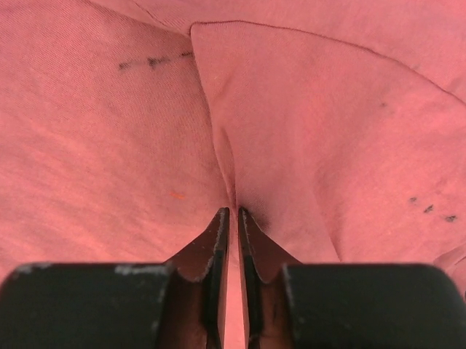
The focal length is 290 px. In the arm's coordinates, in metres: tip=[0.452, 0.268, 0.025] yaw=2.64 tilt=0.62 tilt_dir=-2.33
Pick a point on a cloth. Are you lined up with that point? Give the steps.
Cloth: at (153, 114)
Spot straight below the gripper: (229, 207)
Gap right in the picture ≈ -0.037 m
Gap up in the picture ≈ 0.051 m
Picture right, in the arm's axes = (cos(yaw), sin(yaw)) = (cos(2.64), sin(2.64)) = (-0.877, 0.481)
Picture up, in the arm's axes = (-sin(yaw), cos(yaw)) = (-0.481, -0.877)
Move = gap right × picture right + gap up × picture up = -0.037 × (-0.877, 0.481) + 0.051 × (-0.481, -0.877) = (0.008, -0.063) m
New position = tip + move = (0.452, 0.268) + (0.008, -0.063) = (0.460, 0.205) m
Distance to move = √(0.008² + (-0.063)²) = 0.064 m
Lined up (within 0.02 m)? 0.064 ≥ 0.02, so no
